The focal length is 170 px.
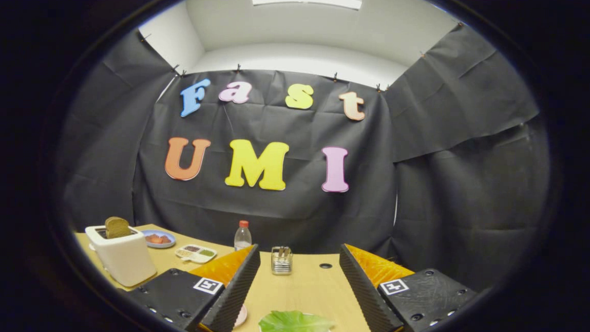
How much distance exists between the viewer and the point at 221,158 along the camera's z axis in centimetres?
94.3

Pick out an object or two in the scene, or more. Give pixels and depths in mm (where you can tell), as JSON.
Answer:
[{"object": "toaster", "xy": [122, 257]}, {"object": "pale counter", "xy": [307, 293], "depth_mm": 345}, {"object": "leafy greens", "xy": [295, 326]}]

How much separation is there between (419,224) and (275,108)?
1207 millimetres

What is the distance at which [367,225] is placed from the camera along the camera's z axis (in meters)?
0.893

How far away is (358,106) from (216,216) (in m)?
1.287

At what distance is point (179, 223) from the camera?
786 millimetres

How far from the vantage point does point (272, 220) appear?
889 mm

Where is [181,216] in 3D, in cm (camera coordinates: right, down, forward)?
(-72.2, 34.8, 80.1)

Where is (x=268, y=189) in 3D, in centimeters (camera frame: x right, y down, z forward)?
(-15.2, 15.6, 93.6)

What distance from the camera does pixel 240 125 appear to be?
998 millimetres

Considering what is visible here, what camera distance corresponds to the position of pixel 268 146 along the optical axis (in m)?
0.992

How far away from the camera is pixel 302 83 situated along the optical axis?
1.115m

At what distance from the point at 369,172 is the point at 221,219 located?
3.199ft

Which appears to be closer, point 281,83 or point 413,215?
point 413,215

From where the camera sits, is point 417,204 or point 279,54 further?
point 279,54

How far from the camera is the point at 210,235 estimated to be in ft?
2.663

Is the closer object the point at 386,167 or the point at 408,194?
the point at 408,194

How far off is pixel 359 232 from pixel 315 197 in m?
0.380
